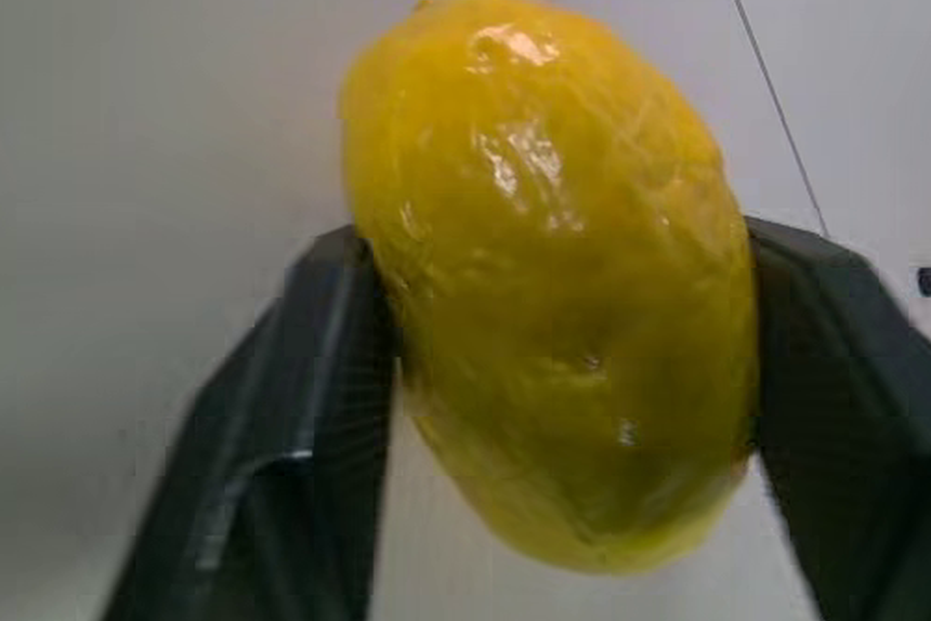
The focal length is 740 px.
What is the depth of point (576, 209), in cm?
7.0
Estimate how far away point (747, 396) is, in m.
0.078
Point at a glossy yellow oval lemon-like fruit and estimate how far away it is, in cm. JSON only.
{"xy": [543, 207], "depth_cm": 7.0}
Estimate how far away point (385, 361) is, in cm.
8.2
